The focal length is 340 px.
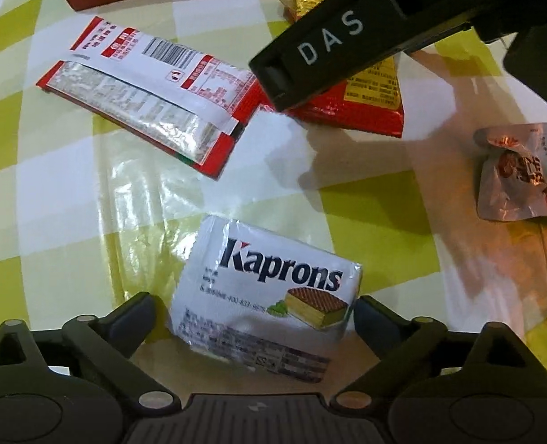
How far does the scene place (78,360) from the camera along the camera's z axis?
0.076m

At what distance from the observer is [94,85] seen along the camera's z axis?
15.9cm

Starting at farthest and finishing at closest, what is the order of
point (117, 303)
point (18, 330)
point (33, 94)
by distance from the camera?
point (33, 94), point (117, 303), point (18, 330)

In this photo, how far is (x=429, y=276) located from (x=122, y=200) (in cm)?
15.8

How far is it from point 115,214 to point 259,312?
0.085 meters

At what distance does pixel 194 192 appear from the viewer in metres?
0.157

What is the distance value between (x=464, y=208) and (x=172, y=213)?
0.153 metres

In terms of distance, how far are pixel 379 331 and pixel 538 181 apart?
12.9cm

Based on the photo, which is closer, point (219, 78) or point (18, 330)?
point (18, 330)

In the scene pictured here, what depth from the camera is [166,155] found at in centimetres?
16.1

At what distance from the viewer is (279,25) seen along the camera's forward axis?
0.593ft

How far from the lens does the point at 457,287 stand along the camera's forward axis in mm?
154

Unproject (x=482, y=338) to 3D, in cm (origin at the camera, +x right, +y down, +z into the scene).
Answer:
(5.9, 3.2, 7.7)

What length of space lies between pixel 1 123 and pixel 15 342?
0.568 ft

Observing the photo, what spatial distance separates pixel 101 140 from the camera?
161 millimetres

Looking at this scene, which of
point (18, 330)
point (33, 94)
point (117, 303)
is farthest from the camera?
point (33, 94)

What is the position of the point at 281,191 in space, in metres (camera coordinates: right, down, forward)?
(0.004, -0.015, 0.160)

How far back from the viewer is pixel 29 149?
158mm

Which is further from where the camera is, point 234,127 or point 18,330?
point 234,127

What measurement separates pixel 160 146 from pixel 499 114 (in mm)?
210

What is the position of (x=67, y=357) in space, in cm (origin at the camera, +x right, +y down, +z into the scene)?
(-6.0, 4.0, 7.9)

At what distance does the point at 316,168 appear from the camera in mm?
163

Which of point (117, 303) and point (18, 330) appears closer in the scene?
point (18, 330)
